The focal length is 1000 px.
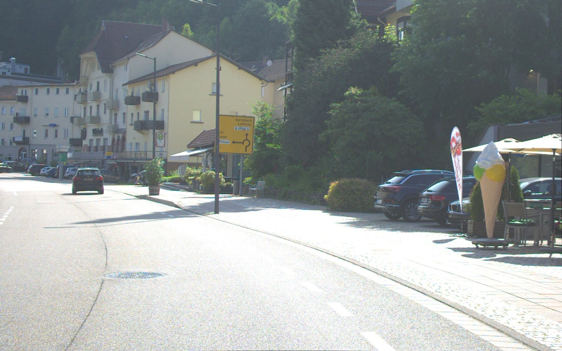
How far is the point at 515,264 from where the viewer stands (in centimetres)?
1607

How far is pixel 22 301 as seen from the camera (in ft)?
36.7

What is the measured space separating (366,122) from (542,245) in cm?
1932

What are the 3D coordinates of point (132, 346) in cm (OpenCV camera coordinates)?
(-123, 146, 843)

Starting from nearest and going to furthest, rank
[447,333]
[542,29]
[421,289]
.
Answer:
[447,333] < [421,289] < [542,29]

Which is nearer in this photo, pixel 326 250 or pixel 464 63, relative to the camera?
pixel 326 250

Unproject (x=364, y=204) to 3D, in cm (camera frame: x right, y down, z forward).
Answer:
(298, 112, 3504)

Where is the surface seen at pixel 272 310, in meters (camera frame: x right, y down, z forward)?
(-0.07, 1.45, 10.54)

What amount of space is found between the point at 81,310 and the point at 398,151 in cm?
3042

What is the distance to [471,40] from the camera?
3983cm

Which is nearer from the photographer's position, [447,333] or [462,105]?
[447,333]

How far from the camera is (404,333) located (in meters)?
9.09

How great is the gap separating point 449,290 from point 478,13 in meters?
28.2

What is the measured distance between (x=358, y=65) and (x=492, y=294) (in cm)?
3348

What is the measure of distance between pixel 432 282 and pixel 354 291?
57.6 inches

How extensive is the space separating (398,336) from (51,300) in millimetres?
4316

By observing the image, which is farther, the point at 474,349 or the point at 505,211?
the point at 505,211

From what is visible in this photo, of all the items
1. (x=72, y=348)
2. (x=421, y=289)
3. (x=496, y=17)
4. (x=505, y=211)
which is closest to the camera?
(x=72, y=348)

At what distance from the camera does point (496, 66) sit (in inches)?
1580

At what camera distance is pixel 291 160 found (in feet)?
169

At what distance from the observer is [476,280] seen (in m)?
13.4

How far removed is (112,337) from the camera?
8726 mm

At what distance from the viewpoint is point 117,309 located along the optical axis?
1055 cm
